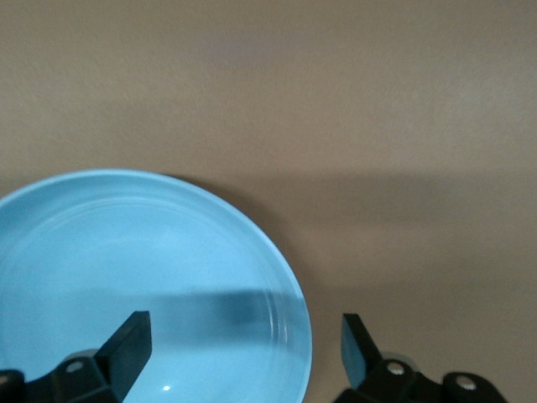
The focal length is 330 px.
left or right from the fingertips to the blue plate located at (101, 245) ... left
the blue plate approach depth from the fingertips ... 0.021 m
